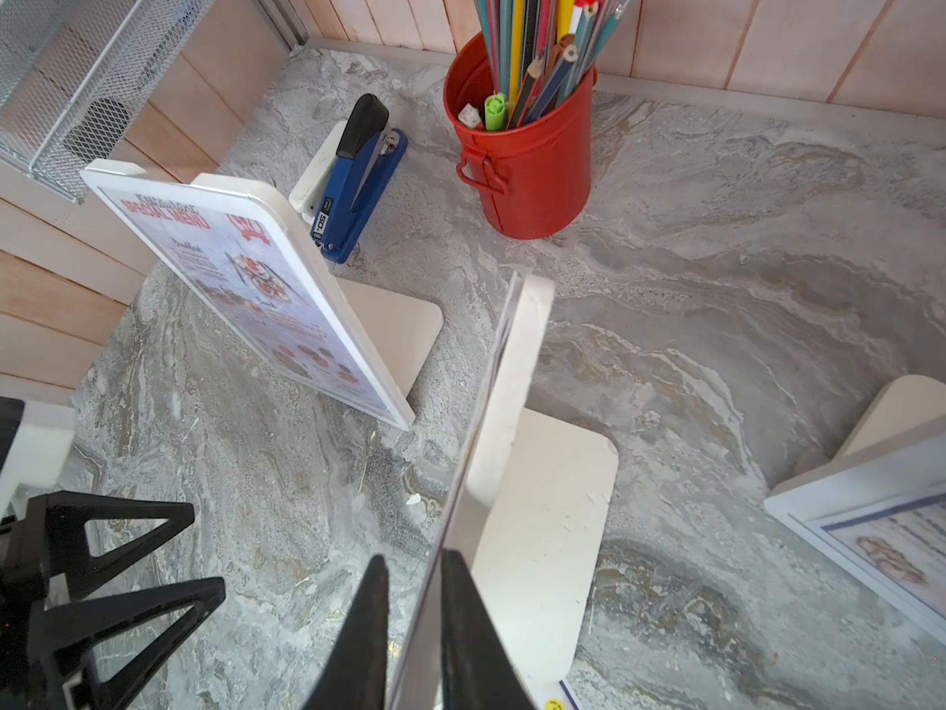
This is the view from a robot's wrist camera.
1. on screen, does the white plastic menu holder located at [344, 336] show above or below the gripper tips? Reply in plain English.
In the camera image, the white plastic menu holder located at [344, 336] is above the gripper tips.
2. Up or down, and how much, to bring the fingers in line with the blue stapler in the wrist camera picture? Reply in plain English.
Estimate: 0.048 metres up.
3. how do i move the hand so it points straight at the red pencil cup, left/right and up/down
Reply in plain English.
Go 0.073 metres to the right and 0.073 metres up.
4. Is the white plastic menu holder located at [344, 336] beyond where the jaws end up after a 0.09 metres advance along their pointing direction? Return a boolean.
True
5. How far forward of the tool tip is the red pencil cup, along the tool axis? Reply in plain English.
Still 0.229 metres.
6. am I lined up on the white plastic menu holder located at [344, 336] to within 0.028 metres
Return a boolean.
False
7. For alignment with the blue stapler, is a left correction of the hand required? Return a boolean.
True
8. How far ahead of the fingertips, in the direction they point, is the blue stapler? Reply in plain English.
0.356 metres from the fingertips.
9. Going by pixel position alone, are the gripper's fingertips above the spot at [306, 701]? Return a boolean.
True.
